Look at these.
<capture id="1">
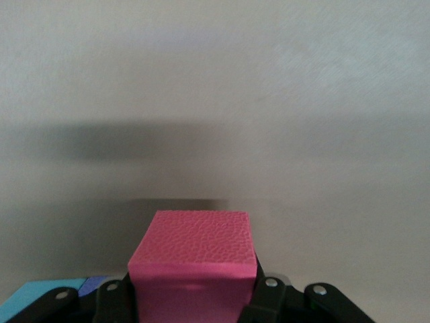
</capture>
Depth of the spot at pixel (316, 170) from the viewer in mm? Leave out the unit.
200

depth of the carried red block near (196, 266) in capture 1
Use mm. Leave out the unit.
109

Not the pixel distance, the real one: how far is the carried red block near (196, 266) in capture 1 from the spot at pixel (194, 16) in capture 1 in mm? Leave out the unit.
161

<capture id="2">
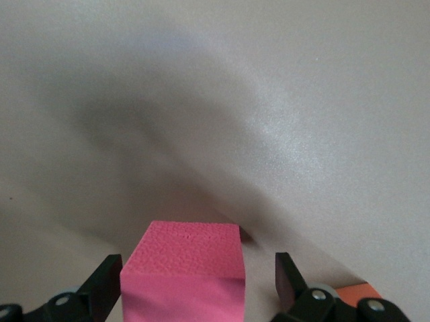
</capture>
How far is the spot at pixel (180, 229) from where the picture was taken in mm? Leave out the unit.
163

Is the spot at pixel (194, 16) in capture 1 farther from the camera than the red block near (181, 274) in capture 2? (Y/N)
Y

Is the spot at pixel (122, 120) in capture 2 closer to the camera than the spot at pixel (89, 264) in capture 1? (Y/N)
Y

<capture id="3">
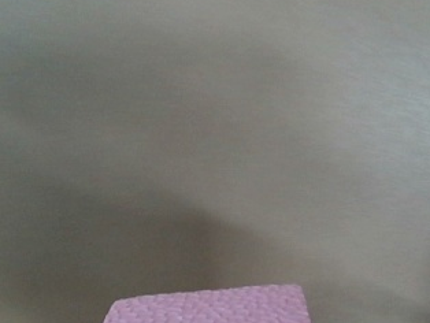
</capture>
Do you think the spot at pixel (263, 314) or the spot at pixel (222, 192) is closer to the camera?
spot at pixel (263, 314)

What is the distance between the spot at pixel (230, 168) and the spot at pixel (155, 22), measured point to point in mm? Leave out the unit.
67

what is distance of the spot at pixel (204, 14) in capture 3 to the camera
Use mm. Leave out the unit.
218

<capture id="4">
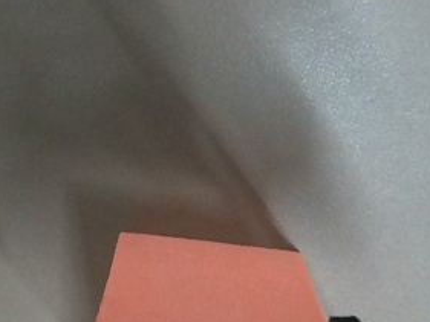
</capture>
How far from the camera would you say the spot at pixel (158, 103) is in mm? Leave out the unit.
187

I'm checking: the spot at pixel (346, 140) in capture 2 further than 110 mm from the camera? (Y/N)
Y

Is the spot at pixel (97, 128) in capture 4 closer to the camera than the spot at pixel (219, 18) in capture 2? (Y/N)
N

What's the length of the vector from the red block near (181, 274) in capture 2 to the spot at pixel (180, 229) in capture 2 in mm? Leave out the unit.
46

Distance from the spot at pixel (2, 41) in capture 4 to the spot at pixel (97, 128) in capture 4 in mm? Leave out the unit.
40

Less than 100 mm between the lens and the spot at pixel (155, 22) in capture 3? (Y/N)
N

